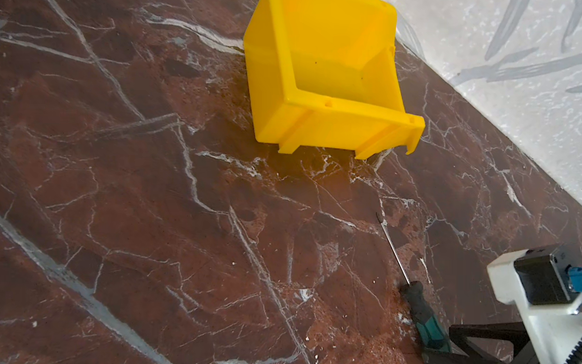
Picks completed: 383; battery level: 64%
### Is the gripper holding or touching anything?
The dark gripper jaw is right beside the handle of a screwdriver-like tool and may be touching it, but it's not clear whether it is gripping it.

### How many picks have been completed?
383 picks

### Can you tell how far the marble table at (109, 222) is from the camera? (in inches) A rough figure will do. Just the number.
9

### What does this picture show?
It shows a yellow plastic bin and a thin tool with a dark green and black handle on a veined marble-look surface, with part of a robot gripper at the edge.

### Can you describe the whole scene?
A reddish-brown surface with pale veins fills most of the view, with an open yellow plastic bin near the top. A tool with a thin metal shaft and a dark handle lies toward the lower right, next to a white and black robot part. A pale, patterned surface is visible in the upper right corner.

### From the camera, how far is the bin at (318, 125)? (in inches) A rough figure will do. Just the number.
10

